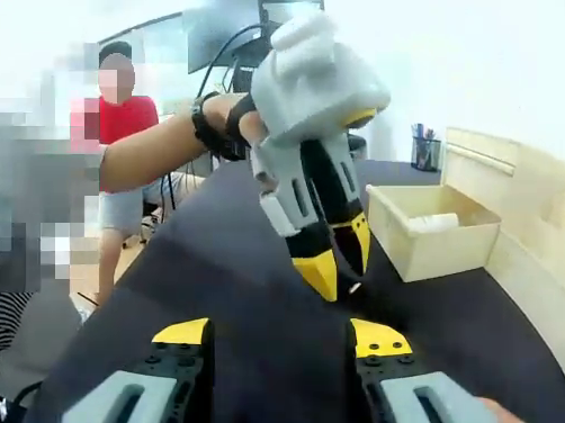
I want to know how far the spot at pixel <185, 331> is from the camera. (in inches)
3.5 in
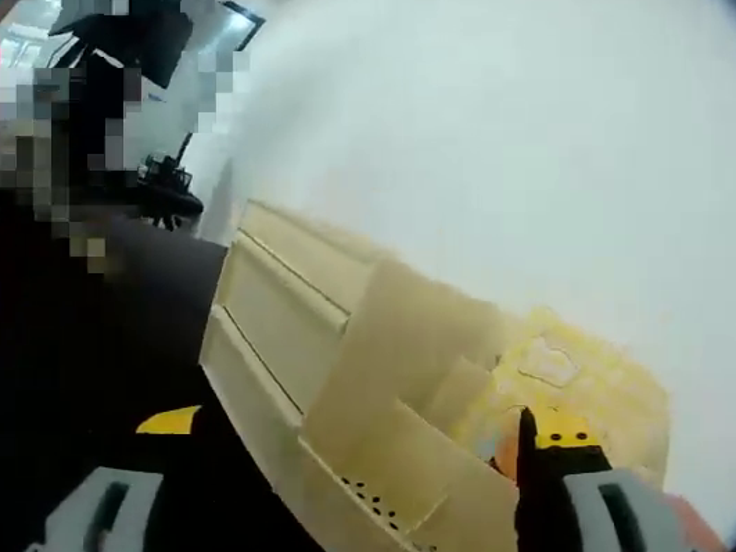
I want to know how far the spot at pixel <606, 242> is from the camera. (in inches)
10.1 in
